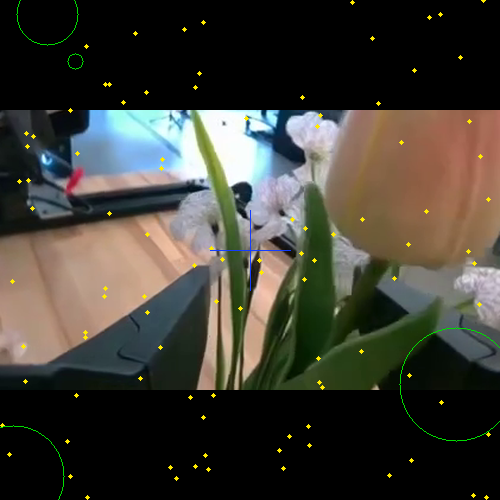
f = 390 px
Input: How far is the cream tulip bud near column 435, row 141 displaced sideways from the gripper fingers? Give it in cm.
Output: 1.9 cm right or so.
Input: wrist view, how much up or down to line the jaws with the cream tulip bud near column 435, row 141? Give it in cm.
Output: Go 4.6 cm up.
